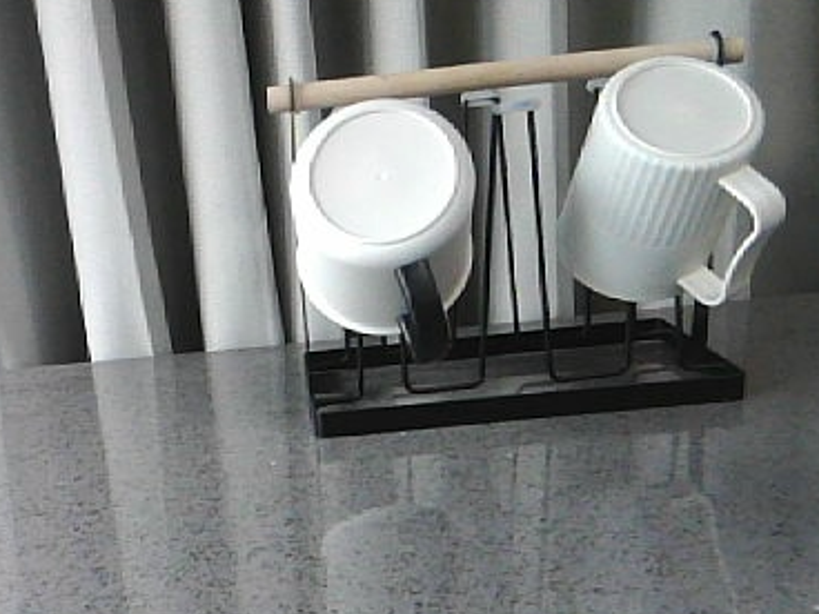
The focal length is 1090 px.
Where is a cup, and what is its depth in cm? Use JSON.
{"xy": [662, 176], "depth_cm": 50.4}
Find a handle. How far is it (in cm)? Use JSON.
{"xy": [760, 199], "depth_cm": 49.5}
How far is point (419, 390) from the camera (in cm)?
59.8
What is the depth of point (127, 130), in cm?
71.7
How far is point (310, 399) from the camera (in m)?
0.613
